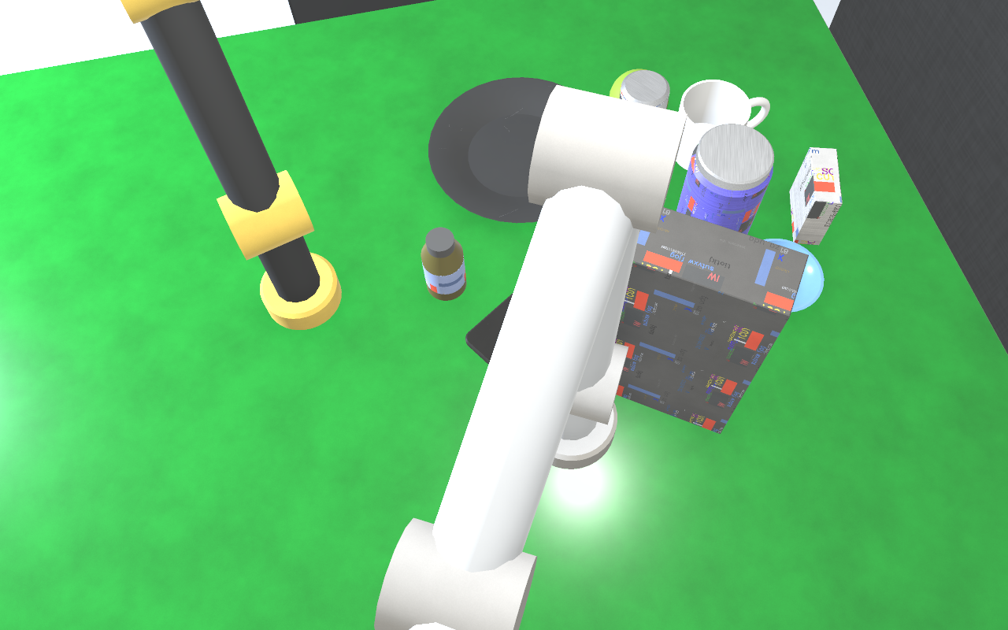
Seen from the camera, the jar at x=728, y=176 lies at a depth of 0.874 m.
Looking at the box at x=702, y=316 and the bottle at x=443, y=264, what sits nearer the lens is the box.
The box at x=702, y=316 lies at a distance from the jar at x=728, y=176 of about 0.228 m.
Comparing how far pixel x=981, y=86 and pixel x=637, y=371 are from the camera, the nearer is pixel x=637, y=371.
